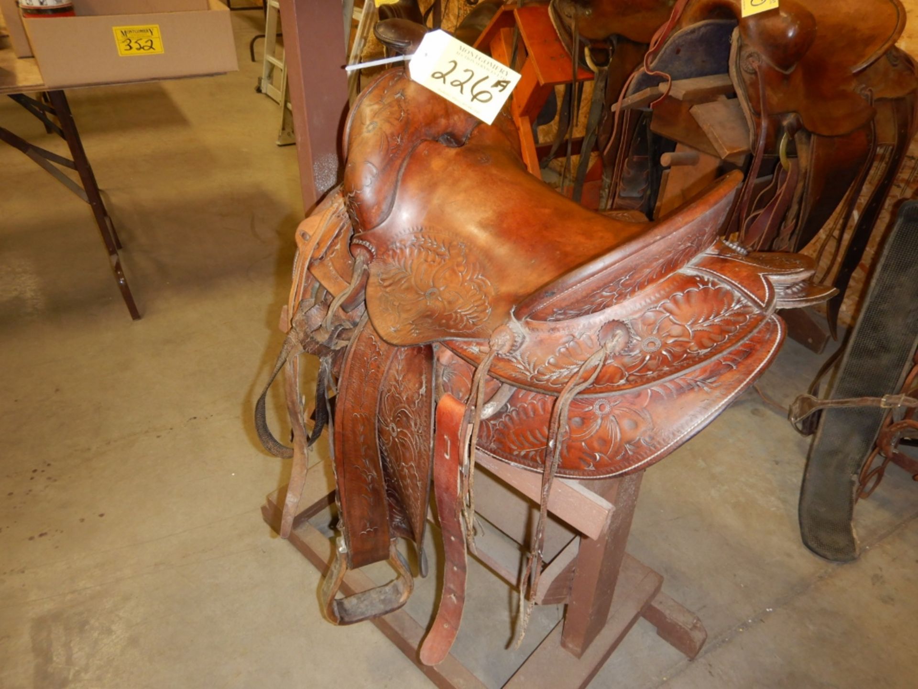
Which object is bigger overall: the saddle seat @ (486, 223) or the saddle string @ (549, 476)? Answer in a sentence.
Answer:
Of the saddle seat @ (486, 223) and the saddle string @ (549, 476), the one you would call bigger is the saddle seat.
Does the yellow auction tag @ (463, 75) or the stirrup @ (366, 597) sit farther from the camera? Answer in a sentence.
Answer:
Of the yellow auction tag @ (463, 75) and the stirrup @ (366, 597), the one with the larger depth is the stirrup.
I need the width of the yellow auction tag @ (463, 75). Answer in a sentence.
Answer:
Side to side, the width of the yellow auction tag @ (463, 75) is about 2.5 in.
